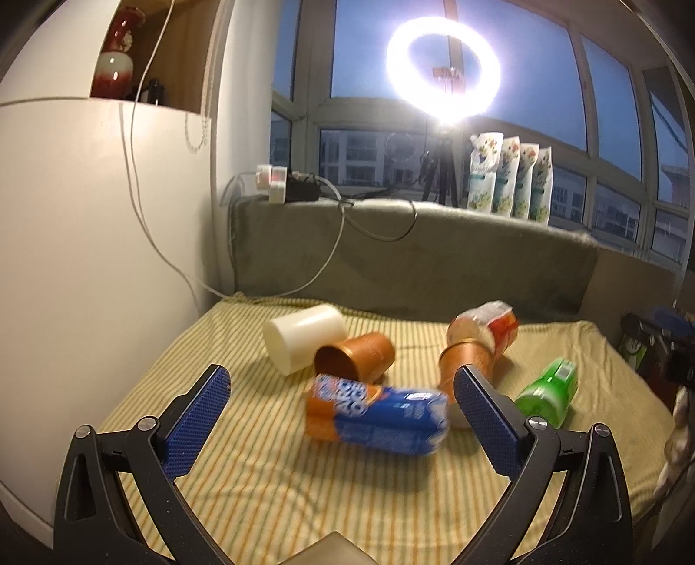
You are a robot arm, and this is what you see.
**If the camera fired its flash, would the green bottle located at x=546, y=399 catch more of that light than the white plastic cup?**
yes

**If you ran a tape measure from the lens to each object, which of the green bottle located at x=546, y=399 or the white plastic cup would give the smaller reading?**
the green bottle

**If a tool sweeps the white plastic cup leftward in the camera image, does the white plastic cup get closer to the green bottle located at x=546, y=399?**
no

**If a robot told to pick up whichever of the white plastic cup or the green bottle located at x=546, y=399 is on the left grabbed the wrong one, which did it grab?**
the green bottle

